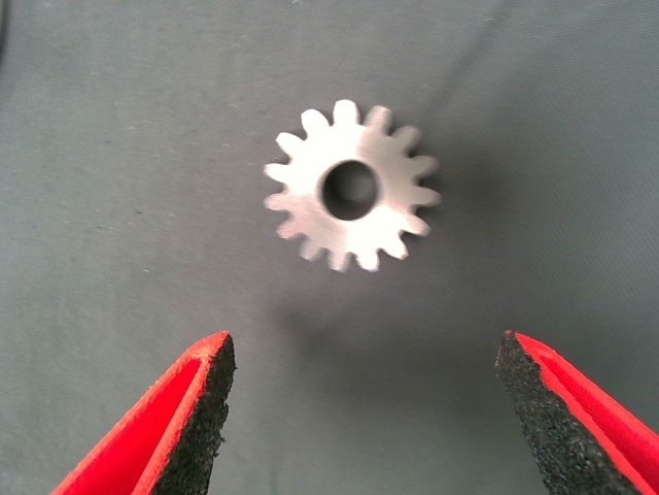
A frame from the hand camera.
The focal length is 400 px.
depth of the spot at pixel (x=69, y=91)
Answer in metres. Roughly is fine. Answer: about 0.12 metres
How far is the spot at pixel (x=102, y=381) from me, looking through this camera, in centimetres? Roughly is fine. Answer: about 15 centimetres
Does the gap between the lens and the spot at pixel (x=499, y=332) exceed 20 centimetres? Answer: no
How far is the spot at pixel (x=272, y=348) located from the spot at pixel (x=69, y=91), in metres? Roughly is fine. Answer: about 0.10 metres
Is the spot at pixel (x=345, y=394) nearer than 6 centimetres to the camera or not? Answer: no
